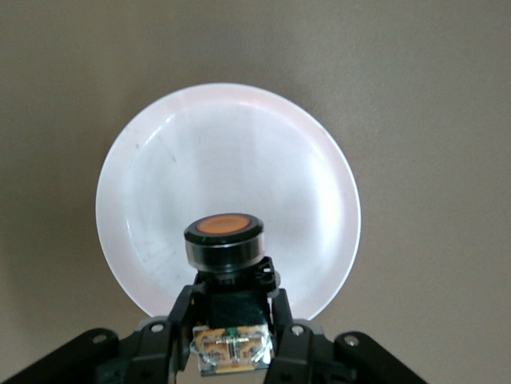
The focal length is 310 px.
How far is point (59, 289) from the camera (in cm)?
25.4
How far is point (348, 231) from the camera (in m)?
0.21
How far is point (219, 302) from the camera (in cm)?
13.3
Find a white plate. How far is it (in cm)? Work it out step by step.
Location: (213, 148)
Edge pixels: (97, 198), (358, 203)
Size in pixels = √((358 − 97)² + (203 − 198)²) = 261 px
True size ≈ 18.3 cm
Depth = focal length × true size / size in pixels = 310 × 18.3 / 261 = 21.7 cm
